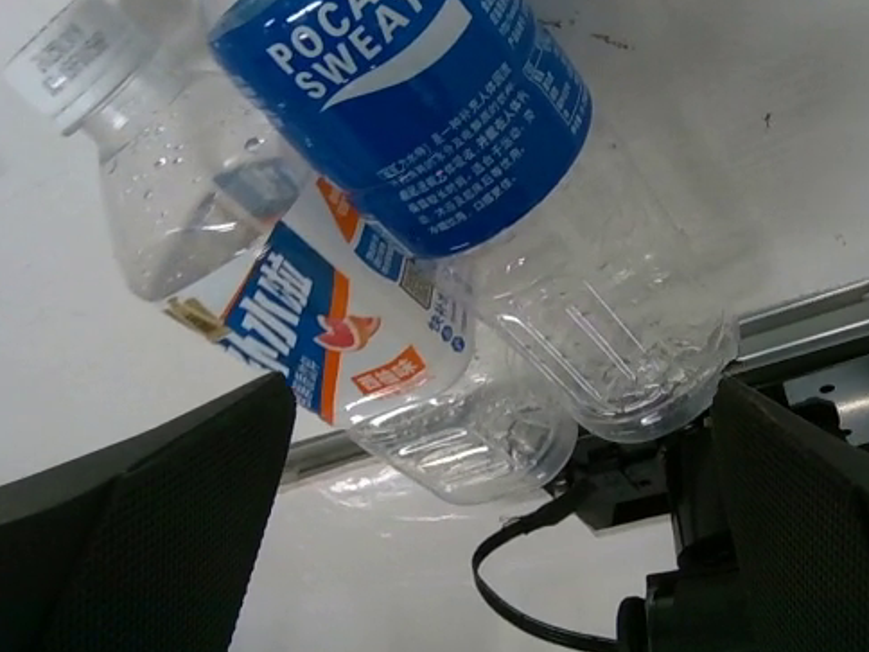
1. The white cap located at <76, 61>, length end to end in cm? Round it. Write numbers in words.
Three centimetres.
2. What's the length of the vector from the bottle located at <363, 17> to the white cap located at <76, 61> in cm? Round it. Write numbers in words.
Eight centimetres.
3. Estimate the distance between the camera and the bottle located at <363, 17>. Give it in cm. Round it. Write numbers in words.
Thirteen centimetres.
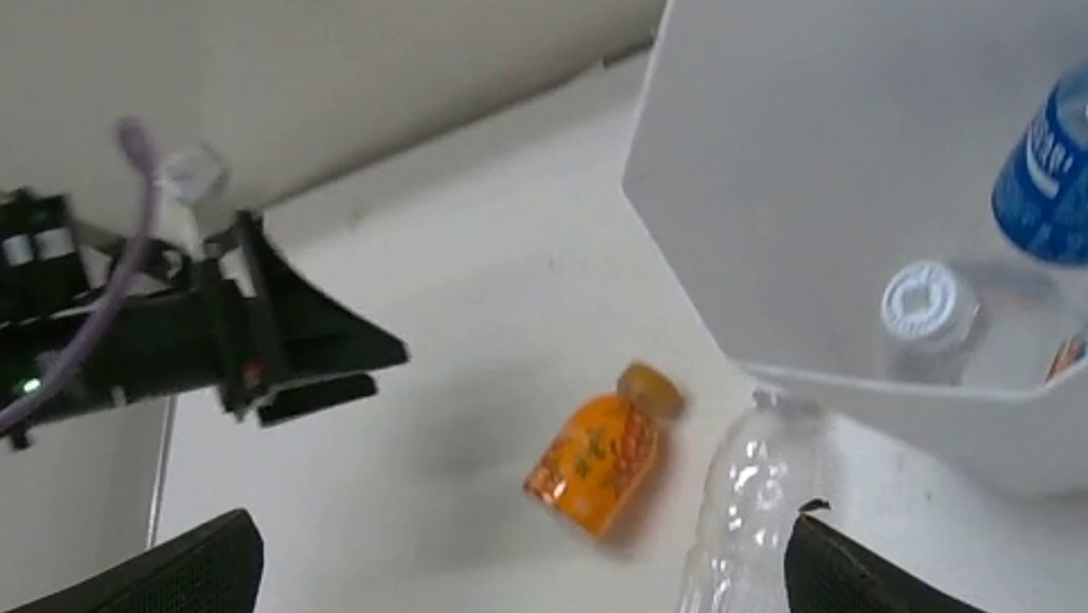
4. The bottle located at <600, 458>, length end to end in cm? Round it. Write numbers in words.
Twelve centimetres.
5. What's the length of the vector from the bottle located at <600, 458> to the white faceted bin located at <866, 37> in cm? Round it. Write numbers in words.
Twenty-nine centimetres.
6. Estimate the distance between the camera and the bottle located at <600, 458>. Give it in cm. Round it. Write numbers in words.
Fifty-seven centimetres.
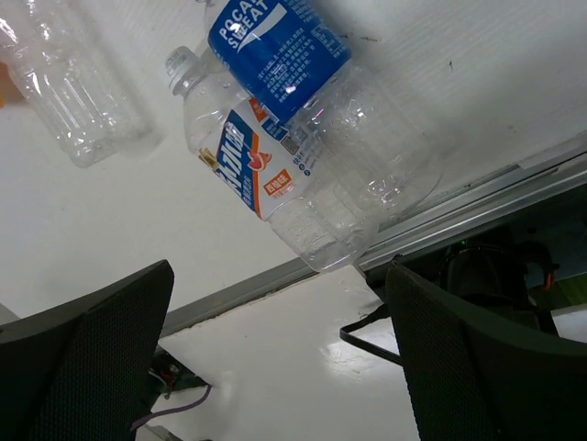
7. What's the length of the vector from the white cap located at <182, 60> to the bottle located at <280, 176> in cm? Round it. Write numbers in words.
Eleven centimetres.
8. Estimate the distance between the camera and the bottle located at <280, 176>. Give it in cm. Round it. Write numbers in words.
Twenty-five centimetres.
